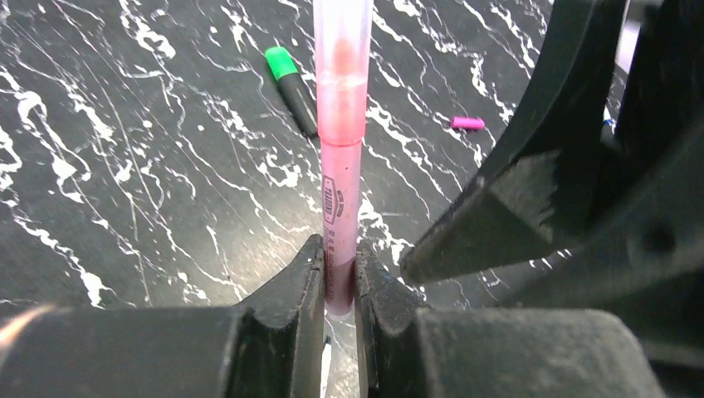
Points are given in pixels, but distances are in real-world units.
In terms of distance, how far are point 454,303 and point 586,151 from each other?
0.265m

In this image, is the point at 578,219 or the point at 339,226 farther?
the point at 578,219

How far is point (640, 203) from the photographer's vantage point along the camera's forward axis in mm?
82

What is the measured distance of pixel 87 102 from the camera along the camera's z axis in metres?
0.338

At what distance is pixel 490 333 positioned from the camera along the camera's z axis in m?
0.033

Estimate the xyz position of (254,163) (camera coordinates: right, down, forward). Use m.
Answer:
(-0.091, -0.039, 0.358)

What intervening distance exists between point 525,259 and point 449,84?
1.155 feet

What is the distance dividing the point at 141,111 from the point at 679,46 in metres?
0.386

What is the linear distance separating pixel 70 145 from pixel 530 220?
1.227 feet

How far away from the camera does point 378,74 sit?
43.4 cm

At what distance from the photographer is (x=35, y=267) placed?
284 millimetres

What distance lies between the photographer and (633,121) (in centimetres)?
11.2

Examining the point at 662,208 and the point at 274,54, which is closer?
the point at 662,208

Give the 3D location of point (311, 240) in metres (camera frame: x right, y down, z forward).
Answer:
(-0.013, 0.015, 0.140)

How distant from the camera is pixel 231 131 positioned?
0.363 m

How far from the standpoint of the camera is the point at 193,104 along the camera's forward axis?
1.193 ft

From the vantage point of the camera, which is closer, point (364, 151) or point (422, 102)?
point (364, 151)
